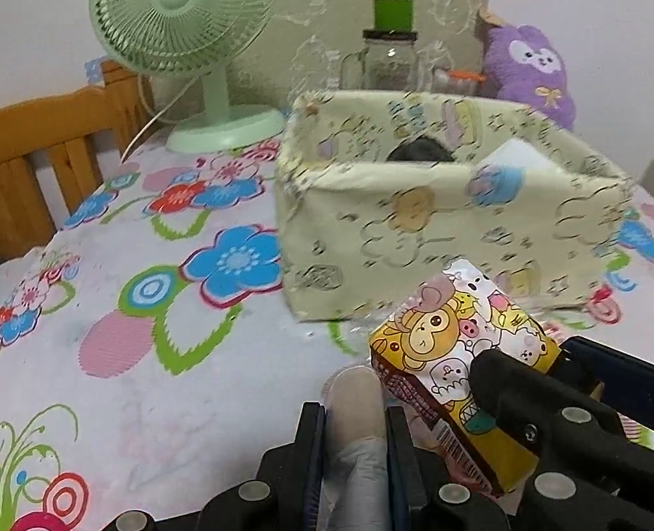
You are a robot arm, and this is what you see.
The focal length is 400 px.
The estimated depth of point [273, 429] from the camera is 177 millimetres.
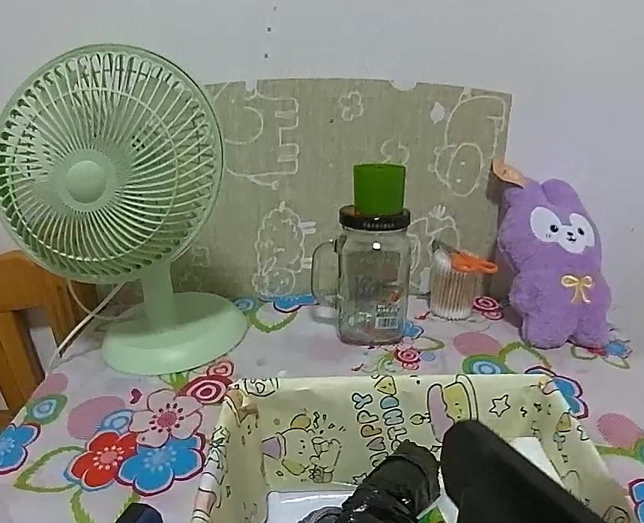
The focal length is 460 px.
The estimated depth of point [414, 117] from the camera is 549 millimetres.
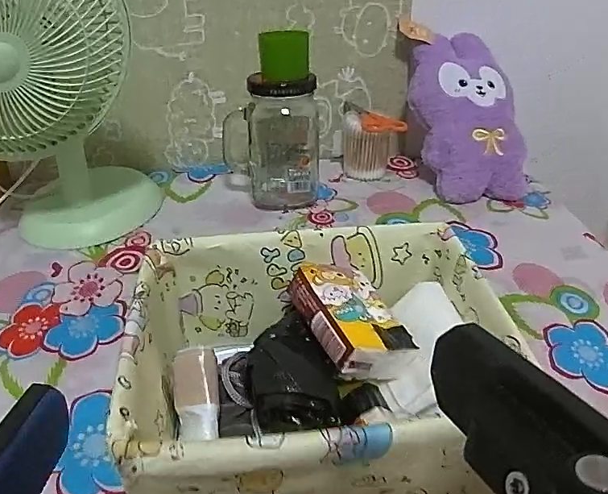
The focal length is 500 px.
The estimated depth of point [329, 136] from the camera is 653 millimetres.
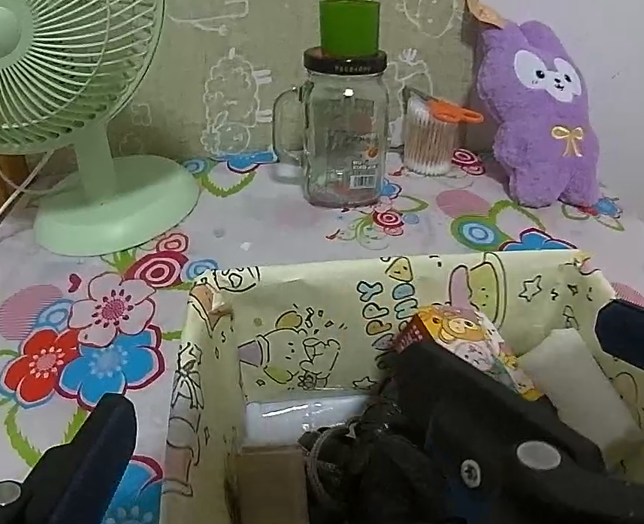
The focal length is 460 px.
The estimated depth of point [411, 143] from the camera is 486 millimetres.
